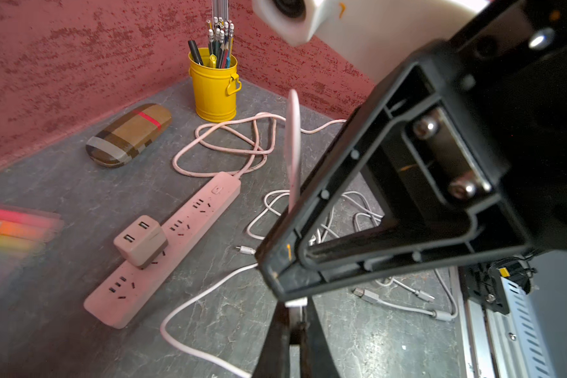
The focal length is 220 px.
Input: What advance is still needed to bring the fingertips level with the two-port USB charger?
Output: 12.1 cm
Input: From the tips of the fingers, how far is it to the pink power strip?
Output: 25.9 cm
Input: Whether the two-port USB charger is to the gripper's right. Write 1 for yes and 0 for no.
Output: 0
